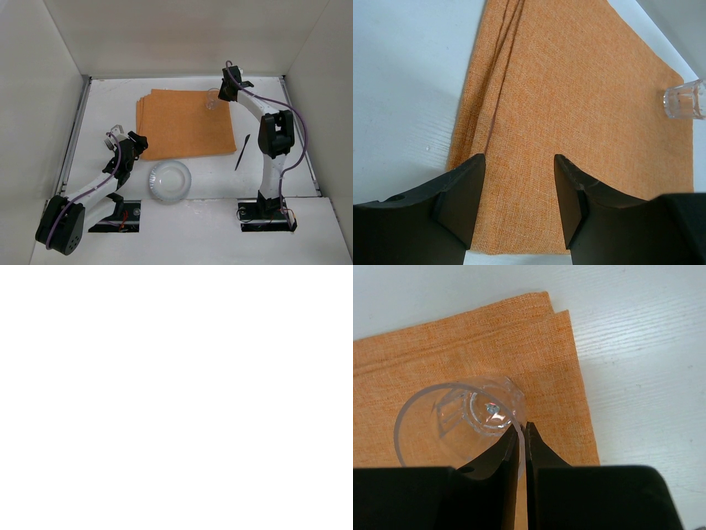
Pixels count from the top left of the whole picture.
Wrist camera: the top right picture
How far must the fingertips go to be at the cup near (685,99)?
39.2 cm.

